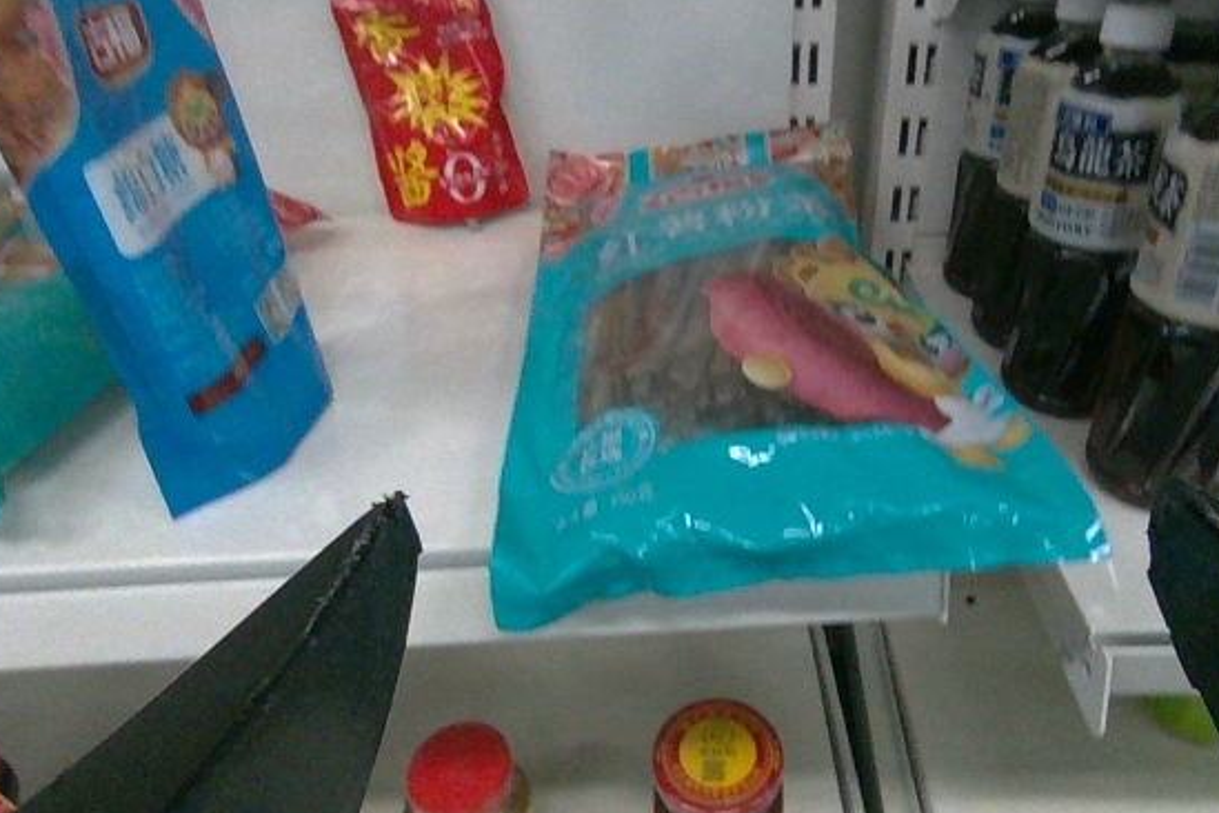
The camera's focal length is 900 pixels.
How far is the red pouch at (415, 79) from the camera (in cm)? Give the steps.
True size ≈ 9.0 cm
Endpoints: (363, 95), (500, 56)
Size in the image = √((500 − 363)² + (95 − 56)²) = 142 px
Depth = focal length × true size / size in the image = 900 × 9.0 / 142 = 57.0 cm
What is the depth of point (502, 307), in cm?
48.8
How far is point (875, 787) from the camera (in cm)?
59.0
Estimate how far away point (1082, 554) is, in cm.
28.5
